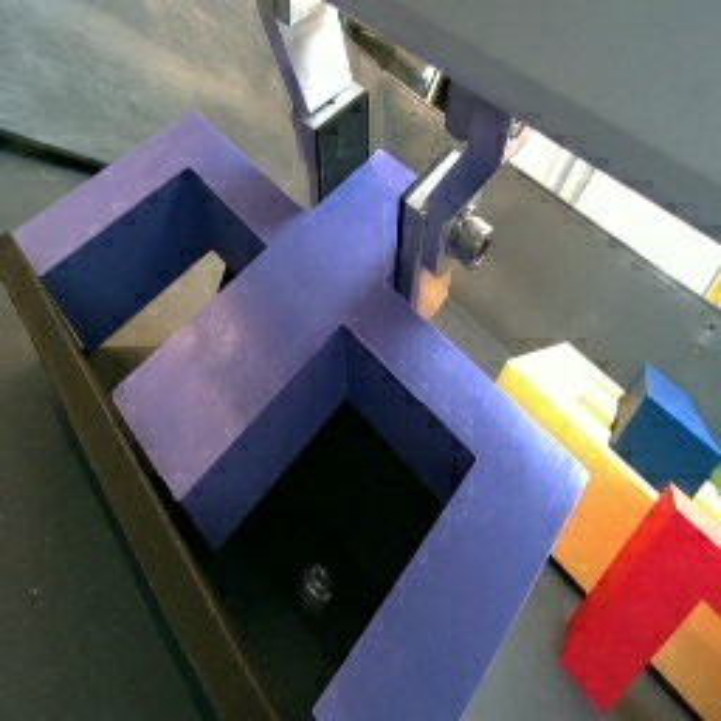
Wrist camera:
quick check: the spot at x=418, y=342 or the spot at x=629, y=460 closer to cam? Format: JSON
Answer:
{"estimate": "spot at x=418, y=342"}
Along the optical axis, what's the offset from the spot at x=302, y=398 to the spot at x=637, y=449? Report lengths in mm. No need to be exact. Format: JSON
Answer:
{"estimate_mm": 103}
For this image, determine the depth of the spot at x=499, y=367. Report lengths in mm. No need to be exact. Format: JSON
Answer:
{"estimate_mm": 458}
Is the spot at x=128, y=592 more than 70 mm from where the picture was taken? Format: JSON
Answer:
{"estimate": true}
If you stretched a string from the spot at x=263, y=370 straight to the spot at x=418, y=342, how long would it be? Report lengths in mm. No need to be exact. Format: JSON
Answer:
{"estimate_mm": 40}
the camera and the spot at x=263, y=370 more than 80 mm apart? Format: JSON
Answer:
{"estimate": true}
